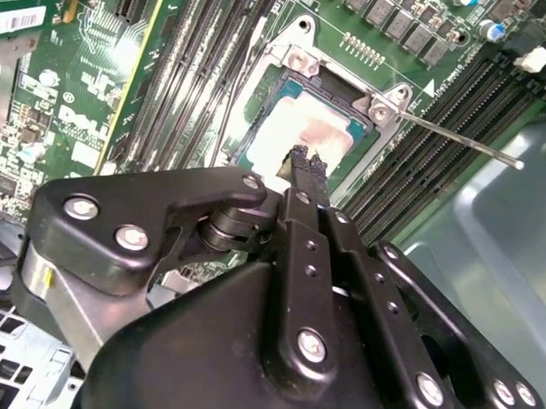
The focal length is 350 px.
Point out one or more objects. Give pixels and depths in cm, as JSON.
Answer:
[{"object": "cpu", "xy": [296, 135], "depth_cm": 17.2}]

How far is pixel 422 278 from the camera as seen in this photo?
11.3 cm

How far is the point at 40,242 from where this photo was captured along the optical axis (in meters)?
0.066

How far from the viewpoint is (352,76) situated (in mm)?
158

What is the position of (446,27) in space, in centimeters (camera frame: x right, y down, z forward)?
(7.4, -7.6, 14.9)

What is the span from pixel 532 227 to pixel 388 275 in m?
0.096

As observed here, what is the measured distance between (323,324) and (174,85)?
137 mm

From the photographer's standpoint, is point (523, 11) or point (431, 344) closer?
point (431, 344)

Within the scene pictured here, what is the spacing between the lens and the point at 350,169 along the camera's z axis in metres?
0.188

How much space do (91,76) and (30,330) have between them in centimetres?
18.4

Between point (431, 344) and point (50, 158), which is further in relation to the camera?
point (50, 158)

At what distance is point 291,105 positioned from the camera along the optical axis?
16.4 cm

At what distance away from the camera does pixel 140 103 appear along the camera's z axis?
0.543 feet

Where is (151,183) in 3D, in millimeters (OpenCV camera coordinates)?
(-30, -5, 88)

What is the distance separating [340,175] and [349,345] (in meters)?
0.125

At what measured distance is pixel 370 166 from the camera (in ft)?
0.615

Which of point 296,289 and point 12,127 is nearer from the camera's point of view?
point 296,289

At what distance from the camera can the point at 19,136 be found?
0.186 m
